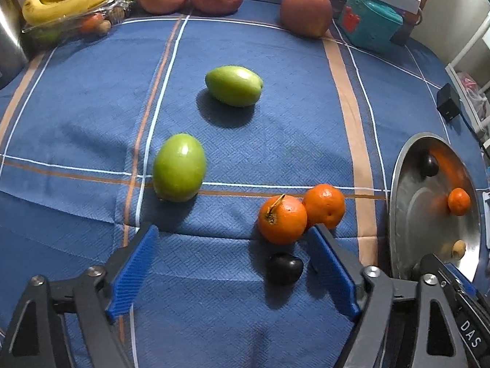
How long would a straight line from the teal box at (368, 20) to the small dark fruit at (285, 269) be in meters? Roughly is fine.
around 0.33 meters

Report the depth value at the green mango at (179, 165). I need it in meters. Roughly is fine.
around 0.15 meters

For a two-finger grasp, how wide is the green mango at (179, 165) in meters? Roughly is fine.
around 0.04 meters

